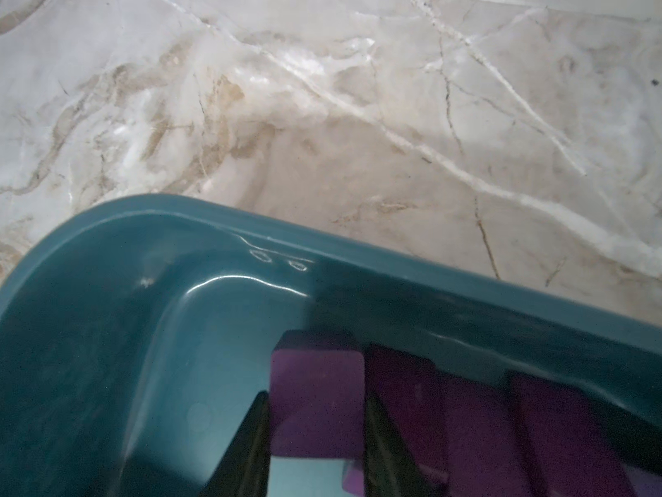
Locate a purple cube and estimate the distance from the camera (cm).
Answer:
(316, 370), 9.0 cm

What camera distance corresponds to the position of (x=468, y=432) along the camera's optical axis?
106 mm

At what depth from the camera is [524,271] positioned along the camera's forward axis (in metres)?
0.13

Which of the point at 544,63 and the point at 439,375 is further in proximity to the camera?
the point at 544,63

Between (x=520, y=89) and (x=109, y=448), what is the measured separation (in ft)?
0.82

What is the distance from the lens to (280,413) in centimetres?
8.7

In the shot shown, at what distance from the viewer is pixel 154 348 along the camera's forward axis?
13.0 centimetres

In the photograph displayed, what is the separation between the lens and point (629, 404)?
0.11 m

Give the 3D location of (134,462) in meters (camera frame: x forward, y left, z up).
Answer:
(0.123, 0.090, -0.091)

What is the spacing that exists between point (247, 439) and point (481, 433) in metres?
0.09

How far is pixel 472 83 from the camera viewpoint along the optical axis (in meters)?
0.14

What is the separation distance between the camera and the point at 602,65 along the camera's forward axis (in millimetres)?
142

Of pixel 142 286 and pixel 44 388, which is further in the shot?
pixel 142 286

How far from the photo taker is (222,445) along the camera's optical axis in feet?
0.41

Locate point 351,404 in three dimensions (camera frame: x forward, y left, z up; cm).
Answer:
(8.8, -0.6, -4.5)

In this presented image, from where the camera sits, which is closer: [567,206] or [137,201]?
[137,201]

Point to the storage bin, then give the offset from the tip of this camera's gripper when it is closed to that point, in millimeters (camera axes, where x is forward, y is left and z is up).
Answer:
[98,257], offset (-9, 71, 47)

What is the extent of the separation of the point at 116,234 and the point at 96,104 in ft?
0.42

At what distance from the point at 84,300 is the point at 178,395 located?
2.38 inches
